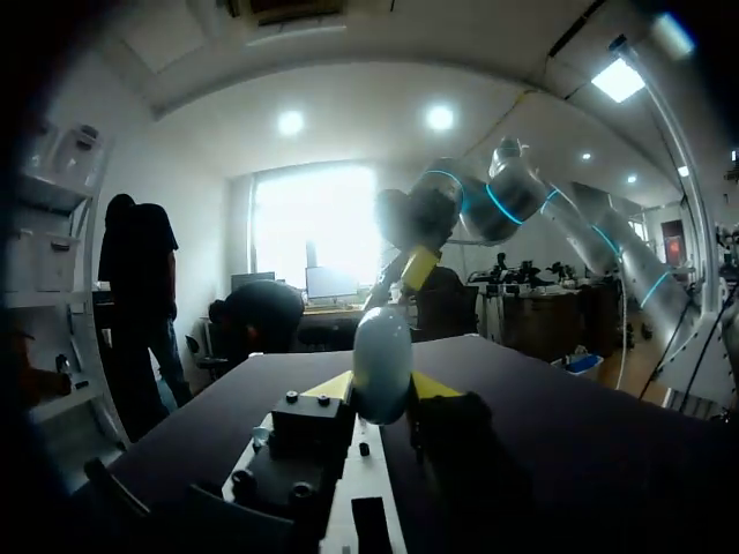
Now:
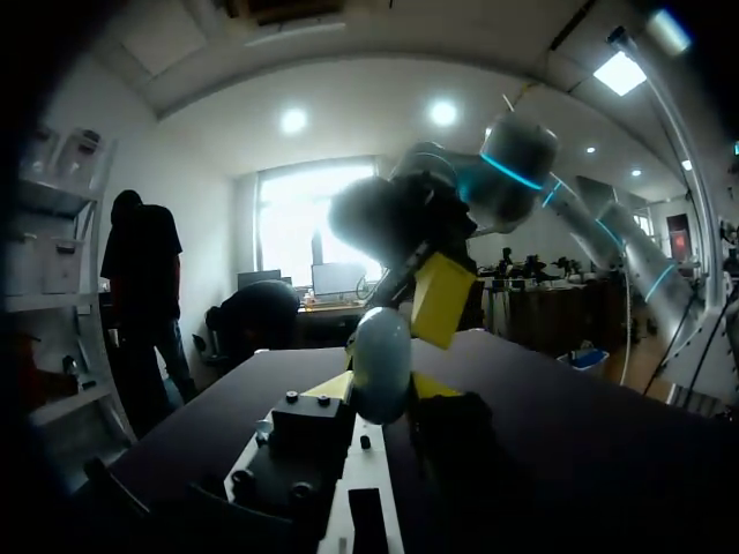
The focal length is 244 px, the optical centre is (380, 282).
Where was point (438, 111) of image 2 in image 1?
[435, 116]
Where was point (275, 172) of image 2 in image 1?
[271, 174]
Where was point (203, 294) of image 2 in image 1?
[197, 296]
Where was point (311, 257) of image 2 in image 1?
[305, 260]
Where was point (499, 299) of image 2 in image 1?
[493, 304]
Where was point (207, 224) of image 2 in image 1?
[202, 225]
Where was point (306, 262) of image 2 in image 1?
[301, 265]
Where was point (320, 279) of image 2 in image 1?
[314, 282]
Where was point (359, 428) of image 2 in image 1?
[358, 433]
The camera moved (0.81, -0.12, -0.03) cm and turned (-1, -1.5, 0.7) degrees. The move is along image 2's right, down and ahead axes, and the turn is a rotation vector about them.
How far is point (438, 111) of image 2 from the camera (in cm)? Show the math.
In image 1: (435, 116)
Lens distortion: too large to triangulate
Estimated depth ≈ 191.2 cm
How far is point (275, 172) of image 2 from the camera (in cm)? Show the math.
In image 1: (271, 174)
Lens distortion: too large to triangulate
Estimated depth ≈ 265.6 cm
